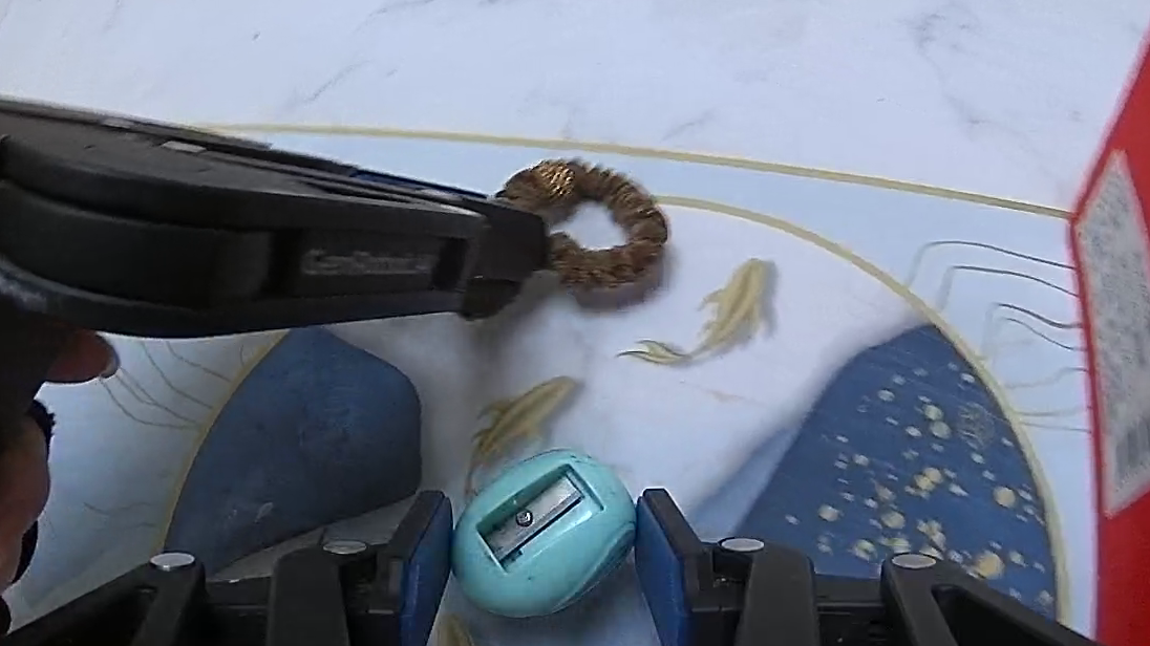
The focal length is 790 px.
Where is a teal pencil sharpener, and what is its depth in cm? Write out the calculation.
Position in the image: (552, 524)
Edges: (466, 592), (616, 476)
Apparent span = √((616 − 466)² + (592 − 476)²) = 190 px
Physical span ≈ 3.3 cm
Depth = focal length × physical span ÷ apparent span = 790 × 3.3 ÷ 190 = 13.7 cm
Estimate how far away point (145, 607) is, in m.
0.08
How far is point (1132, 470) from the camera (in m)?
0.15
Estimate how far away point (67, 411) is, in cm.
23.3
